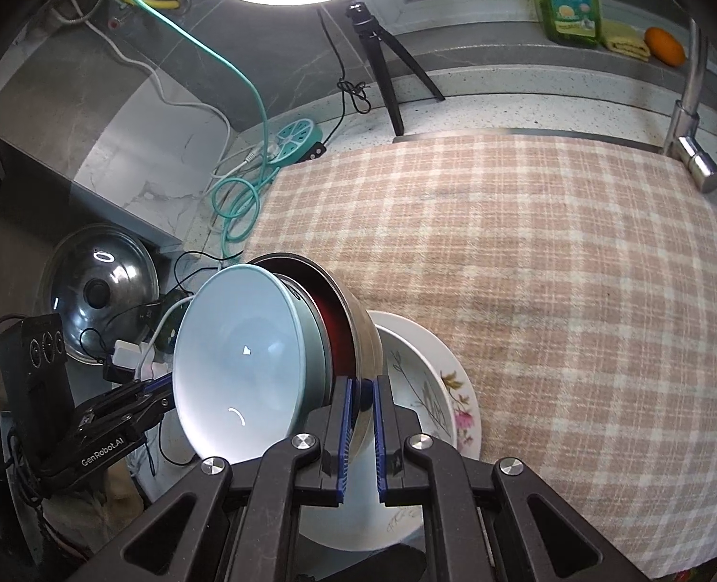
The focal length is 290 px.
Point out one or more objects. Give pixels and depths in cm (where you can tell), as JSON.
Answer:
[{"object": "pot lid", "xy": [98, 287]}, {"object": "blue bowl", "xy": [241, 363], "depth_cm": 14.9}, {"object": "checked cloth", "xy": [526, 263], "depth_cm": 21.8}, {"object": "steel bowl", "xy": [364, 330], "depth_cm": 13.4}, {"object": "white flowered plate", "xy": [448, 392]}]

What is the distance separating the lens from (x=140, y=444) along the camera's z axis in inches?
4.70

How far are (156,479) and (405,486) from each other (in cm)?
63.0

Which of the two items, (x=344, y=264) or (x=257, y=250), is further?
(x=257, y=250)

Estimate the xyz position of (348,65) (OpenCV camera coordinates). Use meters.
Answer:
(-0.018, -0.372, 0.377)

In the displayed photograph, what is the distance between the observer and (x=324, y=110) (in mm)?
471

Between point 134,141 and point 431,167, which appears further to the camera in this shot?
point 134,141

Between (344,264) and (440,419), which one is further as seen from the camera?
(344,264)

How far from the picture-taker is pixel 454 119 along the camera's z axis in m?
0.36

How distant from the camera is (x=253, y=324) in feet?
0.49

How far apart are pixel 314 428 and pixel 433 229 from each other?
0.23 metres

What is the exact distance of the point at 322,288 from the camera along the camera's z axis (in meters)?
0.14

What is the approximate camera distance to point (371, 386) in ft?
0.41

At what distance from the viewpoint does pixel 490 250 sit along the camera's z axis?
0.24 m

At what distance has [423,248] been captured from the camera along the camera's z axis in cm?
27.0

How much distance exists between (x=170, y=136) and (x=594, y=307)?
70.1cm

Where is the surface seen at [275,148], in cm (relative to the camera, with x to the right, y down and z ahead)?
(-14.9, -25.7, 46.9)

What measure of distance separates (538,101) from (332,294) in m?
0.43
